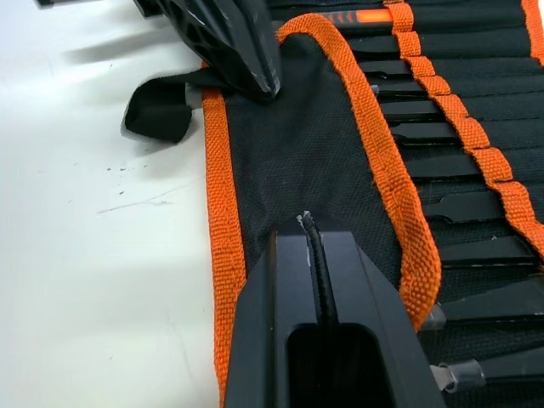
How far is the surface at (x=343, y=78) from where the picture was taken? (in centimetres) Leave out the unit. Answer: 13.5
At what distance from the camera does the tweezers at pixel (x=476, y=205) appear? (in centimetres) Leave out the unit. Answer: 10.6
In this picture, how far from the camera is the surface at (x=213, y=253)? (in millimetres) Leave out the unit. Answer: 100
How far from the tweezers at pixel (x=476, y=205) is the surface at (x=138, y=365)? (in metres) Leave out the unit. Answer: 0.111
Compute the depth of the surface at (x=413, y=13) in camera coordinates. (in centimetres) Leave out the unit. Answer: 15.4
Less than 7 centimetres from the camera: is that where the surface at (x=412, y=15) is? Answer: no
